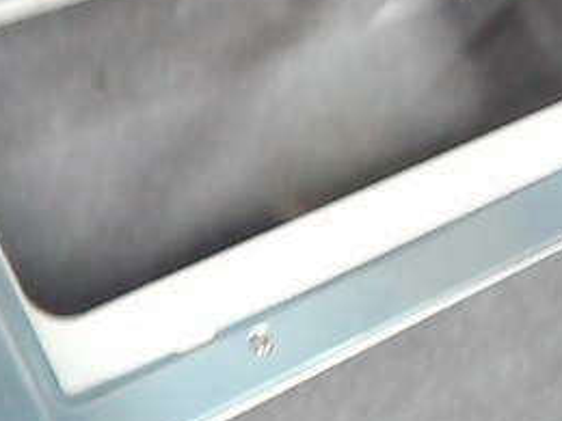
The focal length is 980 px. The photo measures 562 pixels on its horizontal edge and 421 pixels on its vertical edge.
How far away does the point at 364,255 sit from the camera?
0.280 metres

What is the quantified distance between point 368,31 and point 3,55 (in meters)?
0.133

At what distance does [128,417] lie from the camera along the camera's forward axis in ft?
0.793

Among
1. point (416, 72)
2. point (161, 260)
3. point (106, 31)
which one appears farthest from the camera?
point (416, 72)

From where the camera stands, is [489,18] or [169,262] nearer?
[169,262]

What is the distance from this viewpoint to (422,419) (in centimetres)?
31.4

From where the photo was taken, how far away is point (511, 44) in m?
0.385

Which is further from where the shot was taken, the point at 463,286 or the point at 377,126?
the point at 377,126

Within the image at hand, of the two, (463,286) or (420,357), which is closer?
(463,286)

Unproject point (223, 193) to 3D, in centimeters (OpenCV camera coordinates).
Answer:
(-1.9, -0.6, 32.2)

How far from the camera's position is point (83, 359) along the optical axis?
0.244 m

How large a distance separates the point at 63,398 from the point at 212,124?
12.3cm

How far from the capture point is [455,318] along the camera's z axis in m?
0.332

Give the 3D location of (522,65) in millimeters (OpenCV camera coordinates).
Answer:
(91, -55, 382)

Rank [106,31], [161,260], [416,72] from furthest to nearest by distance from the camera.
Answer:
[416,72] > [106,31] > [161,260]

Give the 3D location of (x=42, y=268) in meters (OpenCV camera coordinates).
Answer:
(-0.073, 0.018, 0.294)

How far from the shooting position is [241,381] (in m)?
0.255

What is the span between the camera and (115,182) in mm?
312

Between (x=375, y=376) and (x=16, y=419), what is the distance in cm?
12.5

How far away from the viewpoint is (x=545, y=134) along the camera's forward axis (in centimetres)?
31.8

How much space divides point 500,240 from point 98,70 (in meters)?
0.140

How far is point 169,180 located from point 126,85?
3.6 centimetres

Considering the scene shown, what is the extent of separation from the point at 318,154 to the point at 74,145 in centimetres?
8.4
